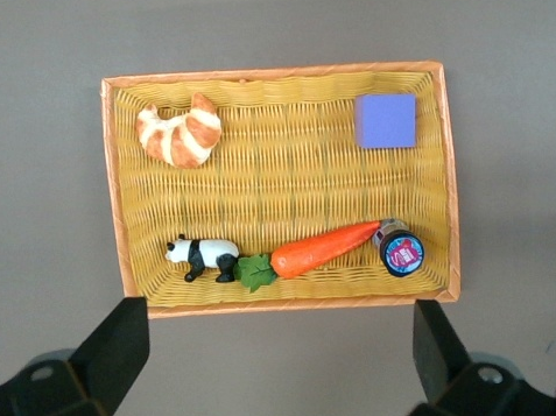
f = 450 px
aim check on the small bottle, tolerance 0.05 meters Nope
what in-plane offset gets the end effector aligned with the croissant in the wrist cam view
[m] Answer in a sentence. Depth aside, aligning with the croissant needs a move of 0.142 meters left and 0.058 meters up.
Teleop check — nudging the hand 0.7 meters forward, would it still be short of the tray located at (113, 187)? Nope
If the hand keeps moving straight where it points, how far until the fingertips are level with the croissant in m? Answer in a sentence. Along the gripper's pointing direction, the croissant lies ahead of the fingertips by 0.373 meters.
Determine if the end effector, advanced 0.2 meters along its pointing direction, would still be short of the carrot. Yep
I'm trying to aim at the purple block — tell me the sideways and up/down shift. [m] Answer in a sentence. Before approaching the purple block, the arm must first move 0.098 meters right and 0.069 meters up.
Would lining up on the carrot mean heading right? Yep
left or right to line up w/ the tray? Answer in a sentence. In this image, the tray sits on the gripper's left.
